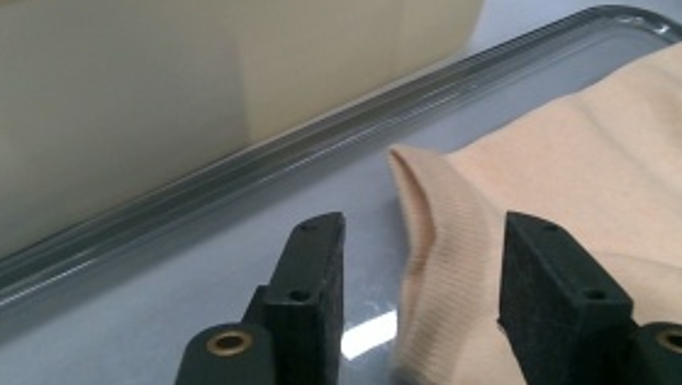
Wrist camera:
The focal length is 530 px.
In camera coordinates, the peach sock at (634, 164) has a depth of 16.6 cm.
The spot at (464, 144) is at a depth of 18.3 cm.
Given the spot at (663, 64) and the spot at (159, 308), the farther one from the lens is the spot at (663, 64).
